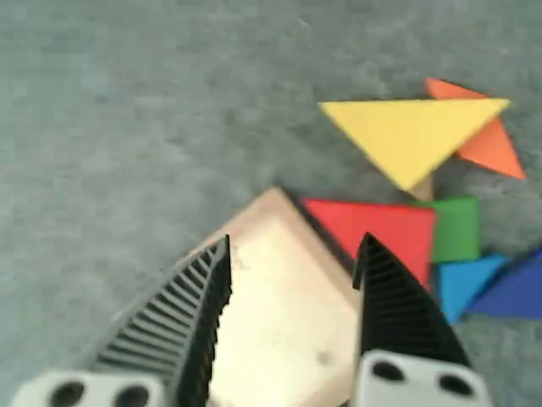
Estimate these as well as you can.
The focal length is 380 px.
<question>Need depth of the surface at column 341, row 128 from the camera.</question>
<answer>22.8 cm</answer>
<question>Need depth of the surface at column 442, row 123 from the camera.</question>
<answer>20.7 cm</answer>
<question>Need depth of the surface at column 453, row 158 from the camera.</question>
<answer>21.9 cm</answer>
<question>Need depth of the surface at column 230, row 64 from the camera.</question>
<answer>23.6 cm</answer>
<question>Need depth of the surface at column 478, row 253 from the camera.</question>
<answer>21.2 cm</answer>
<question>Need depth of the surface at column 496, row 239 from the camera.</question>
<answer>21.4 cm</answer>
